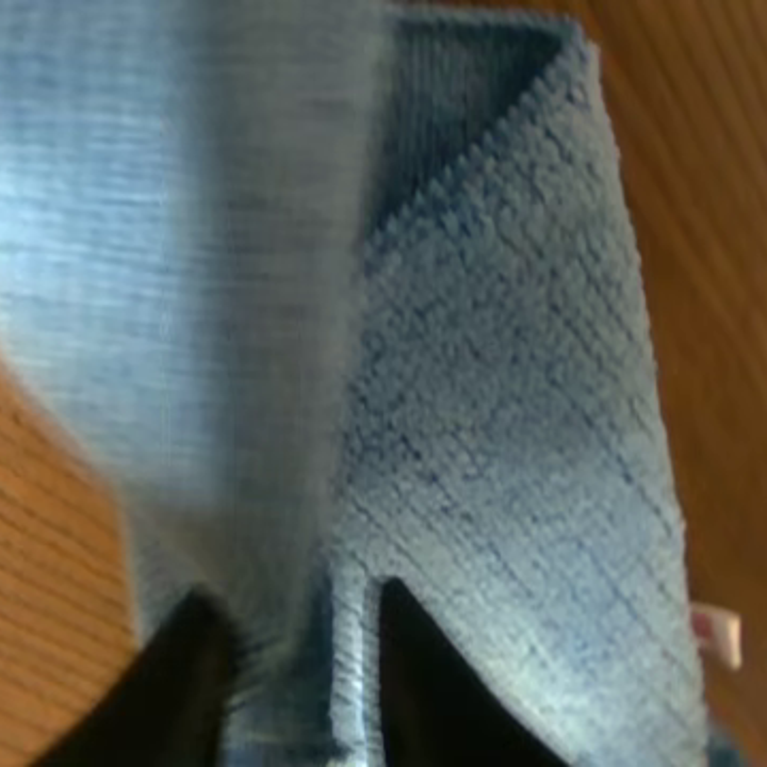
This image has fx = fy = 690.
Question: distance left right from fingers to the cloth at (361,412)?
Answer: 0.013 metres right

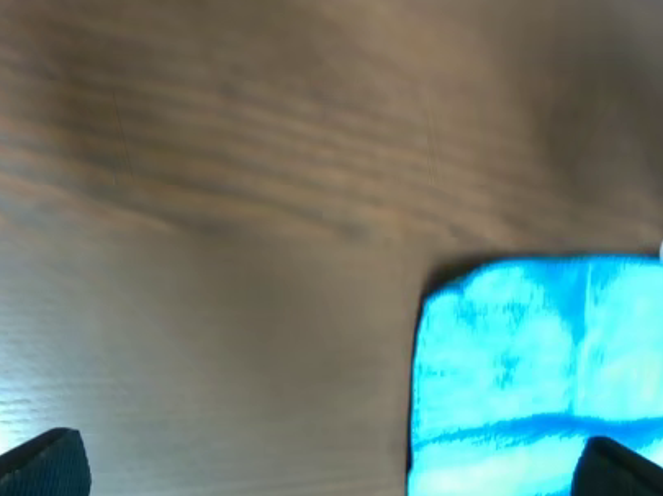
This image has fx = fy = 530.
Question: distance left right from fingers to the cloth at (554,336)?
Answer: 0.165 metres right

